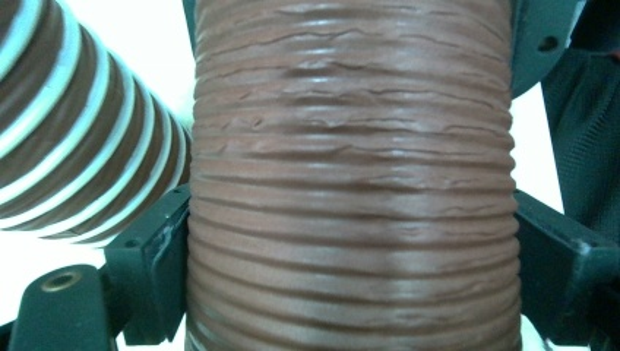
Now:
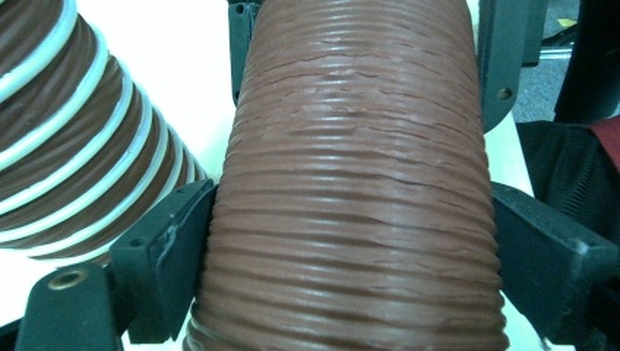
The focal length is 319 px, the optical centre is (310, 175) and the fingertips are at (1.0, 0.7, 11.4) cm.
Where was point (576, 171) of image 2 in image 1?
[594, 104]
